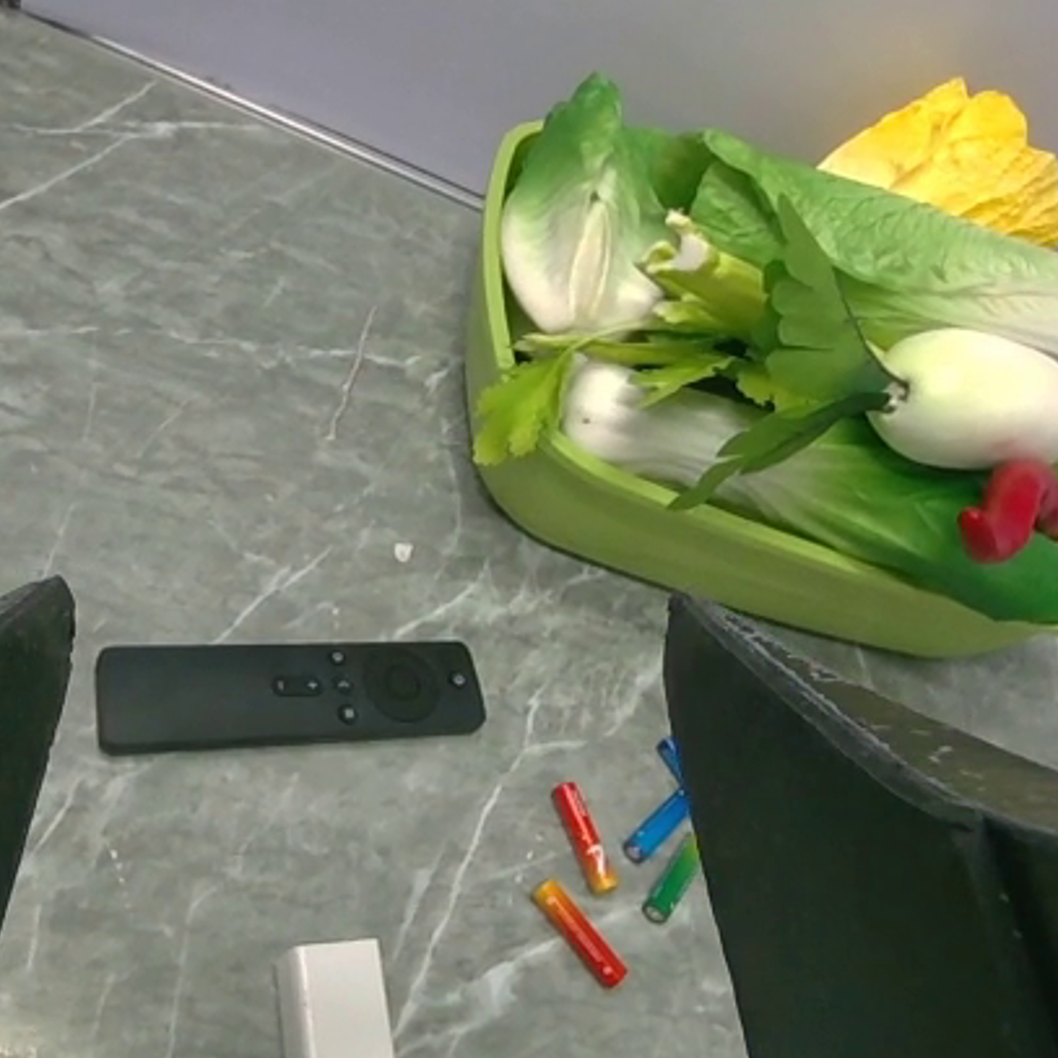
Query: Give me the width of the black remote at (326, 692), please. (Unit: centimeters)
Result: 4 cm.
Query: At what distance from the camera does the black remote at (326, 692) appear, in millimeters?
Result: 390 mm.
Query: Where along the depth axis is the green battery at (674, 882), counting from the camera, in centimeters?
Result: 40 cm.
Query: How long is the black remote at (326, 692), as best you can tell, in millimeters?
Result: 150 mm.
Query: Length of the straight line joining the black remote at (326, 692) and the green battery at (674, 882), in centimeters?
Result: 16 cm.
